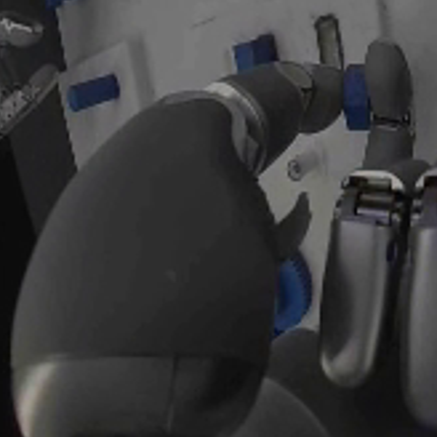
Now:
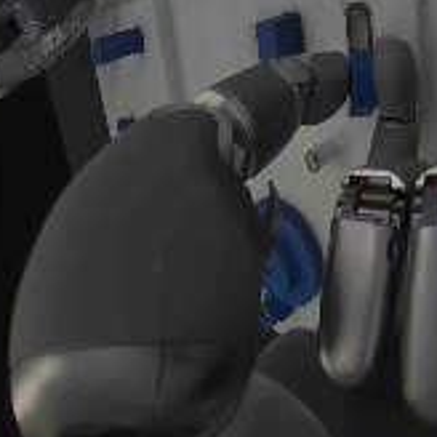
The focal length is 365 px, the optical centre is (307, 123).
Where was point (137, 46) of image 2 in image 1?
[112, 92]
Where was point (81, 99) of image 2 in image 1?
[50, 162]
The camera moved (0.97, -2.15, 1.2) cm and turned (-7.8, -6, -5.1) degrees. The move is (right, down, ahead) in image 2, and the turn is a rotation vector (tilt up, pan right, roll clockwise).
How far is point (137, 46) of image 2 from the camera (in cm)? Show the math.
Match in image 1: (112, 92)
Lens distortion: too large to triangulate
Depth ~ 26.4 cm
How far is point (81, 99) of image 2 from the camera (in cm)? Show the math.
Match in image 1: (50, 162)
Lens distortion: too large to triangulate
Depth ~ 47.4 cm
